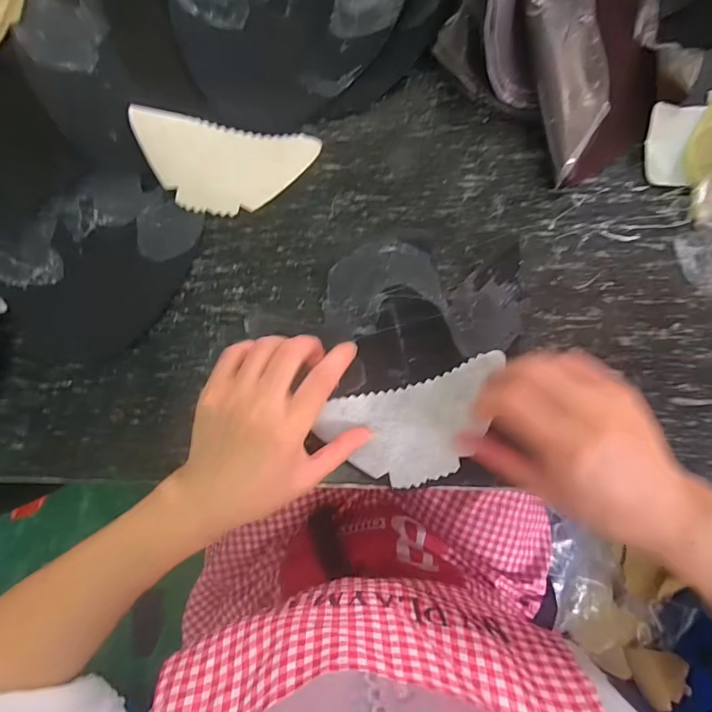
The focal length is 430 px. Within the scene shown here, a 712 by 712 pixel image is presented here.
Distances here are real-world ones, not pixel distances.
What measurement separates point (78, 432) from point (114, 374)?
0.054 m

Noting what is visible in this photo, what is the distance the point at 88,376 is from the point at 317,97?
0.294 m

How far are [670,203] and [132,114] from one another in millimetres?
421

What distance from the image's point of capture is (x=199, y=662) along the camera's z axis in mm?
257

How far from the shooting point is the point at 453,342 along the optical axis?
0.321m

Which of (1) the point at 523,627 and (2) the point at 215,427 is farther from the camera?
(1) the point at 523,627

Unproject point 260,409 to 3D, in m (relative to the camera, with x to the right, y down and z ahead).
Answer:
(-0.058, 0.032, 0.254)

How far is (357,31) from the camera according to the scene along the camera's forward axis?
0.333 meters

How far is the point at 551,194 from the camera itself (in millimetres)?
328

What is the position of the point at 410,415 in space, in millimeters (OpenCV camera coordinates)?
(40, 44, 320)

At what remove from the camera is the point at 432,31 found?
0.323 m

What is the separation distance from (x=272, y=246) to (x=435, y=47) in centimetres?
20.1

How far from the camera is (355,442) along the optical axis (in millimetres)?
308

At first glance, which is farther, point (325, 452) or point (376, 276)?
point (376, 276)

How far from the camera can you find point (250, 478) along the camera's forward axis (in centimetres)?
25.9

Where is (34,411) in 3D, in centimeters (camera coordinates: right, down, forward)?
(-26.0, 4.4, 33.8)

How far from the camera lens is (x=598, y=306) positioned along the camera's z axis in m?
0.321

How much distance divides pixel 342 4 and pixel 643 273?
0.316 m

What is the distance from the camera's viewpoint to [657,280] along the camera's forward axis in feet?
1.045

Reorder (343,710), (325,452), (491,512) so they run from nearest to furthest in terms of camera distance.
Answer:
(343,710) < (325,452) < (491,512)

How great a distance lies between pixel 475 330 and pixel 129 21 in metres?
0.377

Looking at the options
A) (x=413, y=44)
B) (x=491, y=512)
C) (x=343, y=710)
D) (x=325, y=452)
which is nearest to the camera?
(x=343, y=710)

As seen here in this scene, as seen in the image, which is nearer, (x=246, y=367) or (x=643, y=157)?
(x=246, y=367)
